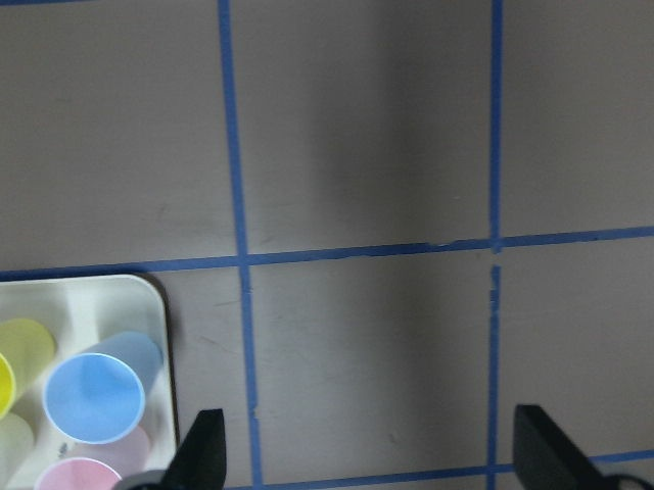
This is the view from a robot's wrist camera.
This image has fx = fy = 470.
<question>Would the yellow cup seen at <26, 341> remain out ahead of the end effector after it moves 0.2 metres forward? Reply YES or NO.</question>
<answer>YES</answer>
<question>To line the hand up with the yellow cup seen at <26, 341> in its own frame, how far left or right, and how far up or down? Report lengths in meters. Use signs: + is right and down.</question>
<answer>[-0.281, 0.053]</answer>
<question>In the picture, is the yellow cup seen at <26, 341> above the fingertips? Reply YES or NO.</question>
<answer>YES</answer>
